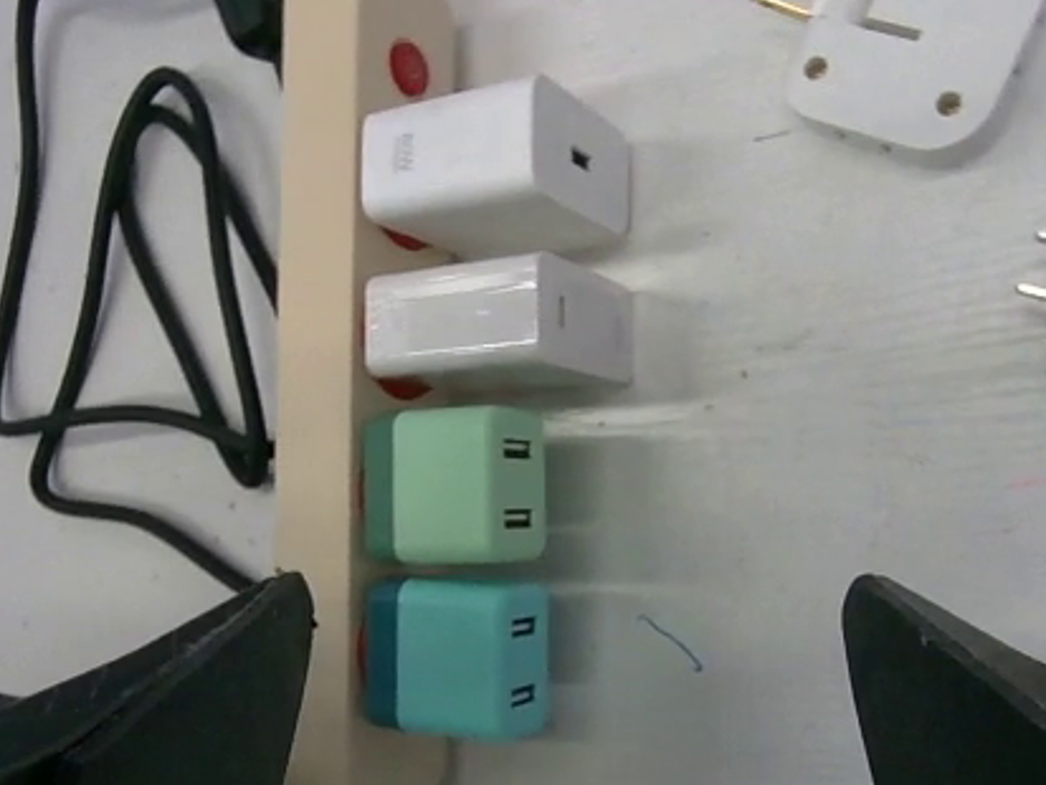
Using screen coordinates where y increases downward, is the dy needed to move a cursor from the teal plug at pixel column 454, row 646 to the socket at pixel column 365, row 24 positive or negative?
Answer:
negative
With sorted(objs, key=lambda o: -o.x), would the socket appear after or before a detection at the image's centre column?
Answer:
after
